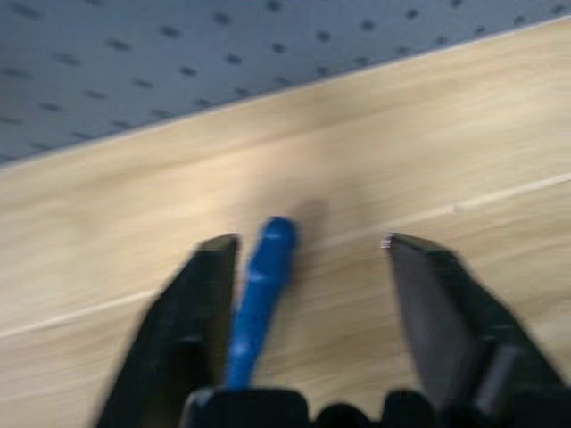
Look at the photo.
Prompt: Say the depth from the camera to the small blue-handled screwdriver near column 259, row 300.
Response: about 14.8cm

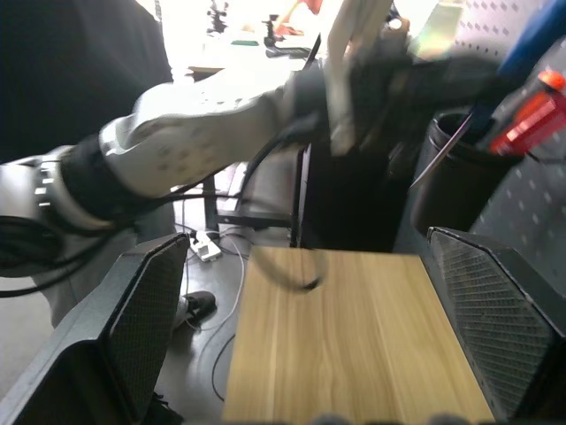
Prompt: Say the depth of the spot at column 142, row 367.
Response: about 7.2cm

